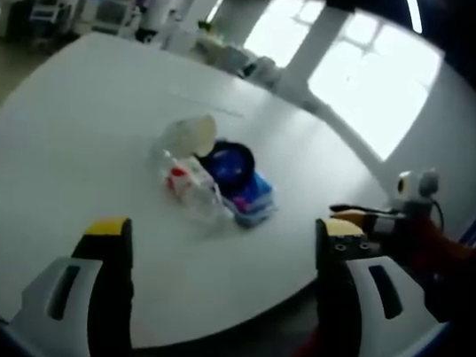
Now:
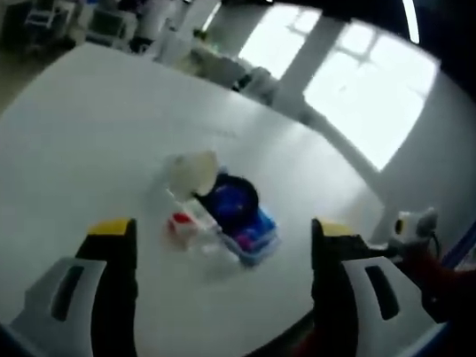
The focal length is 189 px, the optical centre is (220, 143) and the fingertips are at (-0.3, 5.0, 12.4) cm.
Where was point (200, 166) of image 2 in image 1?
[199, 130]
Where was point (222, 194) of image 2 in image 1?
[221, 158]
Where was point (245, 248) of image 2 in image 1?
[242, 210]
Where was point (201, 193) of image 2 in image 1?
[200, 154]
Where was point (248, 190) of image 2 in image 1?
[245, 155]
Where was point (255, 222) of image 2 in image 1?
[251, 185]
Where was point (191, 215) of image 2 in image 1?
[189, 172]
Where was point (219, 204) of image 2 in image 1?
[218, 167]
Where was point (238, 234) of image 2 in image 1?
[235, 196]
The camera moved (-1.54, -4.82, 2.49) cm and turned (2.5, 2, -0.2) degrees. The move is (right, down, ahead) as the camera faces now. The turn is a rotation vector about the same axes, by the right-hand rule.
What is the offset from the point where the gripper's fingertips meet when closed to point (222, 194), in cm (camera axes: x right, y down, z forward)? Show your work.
Match in image 1: (221, 158)
Lens distortion: small
Without the rotation = (221, 158) rotated by (-2.5, -2, 0.2) degrees = (214, 166)
Parallax in y = 166 - 194 = -28 px
Pixels from centre = 166 - 143 = 23 px
Depth = (focal length · move down - pixels from centre · move ahead) / parallax = (189 · (-4.82) - 23 · 2.49) / (-28) = (-910.98 - 57.27) / (-28) = -968.25 / (-28) = 34.6 cm
Right of the camera ≈ 0.4 cm
Down from the camera ≈ 9.5 cm
Offset = (right, down, depth) - fingertips = (0.4, 9.5, 34.6) - (-0.3, 5.0, 12.4) = (0.7, 4.5, 22.2) cm
Is that point where the fingertips would close? no
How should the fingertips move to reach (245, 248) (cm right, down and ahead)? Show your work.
Match in image 1: (242, 210)
Lens distortion: too large to triangulate
Estimated depth ≈ 28.2 cm
Right of the camera ≈ 4.2 cm
Down from the camera ≈ 17.7 cm
Offset = (right, down, depth) - fingertips = (4.2, 17.7, 28.2) - (-0.3, 5.0, 12.4) = (4.5, 12.7, 15.8) cm
Is that point where the fingertips would close? no
